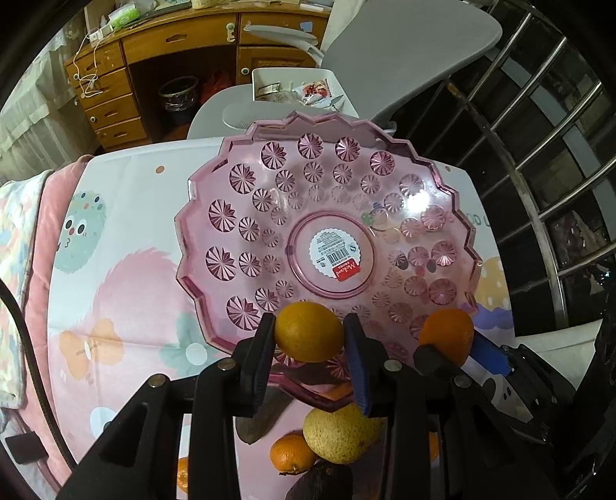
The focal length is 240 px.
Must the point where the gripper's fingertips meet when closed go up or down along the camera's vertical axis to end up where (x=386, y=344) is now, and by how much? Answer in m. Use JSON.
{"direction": "down", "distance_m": 0.034}

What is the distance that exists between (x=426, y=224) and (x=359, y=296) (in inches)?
4.37

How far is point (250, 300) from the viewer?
0.179m

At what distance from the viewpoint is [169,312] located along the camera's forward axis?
0.194 metres

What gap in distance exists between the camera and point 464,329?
0.397 ft

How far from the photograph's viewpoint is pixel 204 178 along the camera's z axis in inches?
6.82

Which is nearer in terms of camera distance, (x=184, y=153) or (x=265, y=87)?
(x=184, y=153)

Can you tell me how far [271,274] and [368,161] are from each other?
16.5 centimetres

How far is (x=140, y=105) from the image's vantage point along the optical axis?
738mm

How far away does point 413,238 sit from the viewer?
0.802 feet

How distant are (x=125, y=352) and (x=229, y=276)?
14.3cm

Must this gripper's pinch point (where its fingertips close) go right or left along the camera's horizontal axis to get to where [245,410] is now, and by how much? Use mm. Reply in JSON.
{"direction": "left", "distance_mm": 20}

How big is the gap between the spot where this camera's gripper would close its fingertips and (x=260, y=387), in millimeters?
58

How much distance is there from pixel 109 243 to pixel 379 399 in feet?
0.951

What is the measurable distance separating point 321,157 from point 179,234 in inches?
6.62

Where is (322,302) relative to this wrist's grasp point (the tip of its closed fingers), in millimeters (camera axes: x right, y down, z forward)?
(15, 4, 91)

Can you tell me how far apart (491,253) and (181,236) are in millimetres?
410

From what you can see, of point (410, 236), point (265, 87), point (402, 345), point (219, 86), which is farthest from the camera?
point (219, 86)

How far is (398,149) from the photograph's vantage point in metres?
0.233

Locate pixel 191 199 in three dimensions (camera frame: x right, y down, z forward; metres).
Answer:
(-0.089, -0.048, 0.164)

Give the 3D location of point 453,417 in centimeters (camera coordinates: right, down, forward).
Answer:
(4.6, 4.8, 5.1)

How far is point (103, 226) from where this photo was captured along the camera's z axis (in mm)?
204

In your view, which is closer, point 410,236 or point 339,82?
point 410,236

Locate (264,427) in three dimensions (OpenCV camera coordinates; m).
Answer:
(-0.035, 0.140, 0.161)

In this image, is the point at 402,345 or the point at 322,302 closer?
the point at 402,345

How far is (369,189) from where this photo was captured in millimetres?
257

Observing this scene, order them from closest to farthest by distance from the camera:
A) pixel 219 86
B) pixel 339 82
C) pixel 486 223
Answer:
pixel 486 223 → pixel 339 82 → pixel 219 86
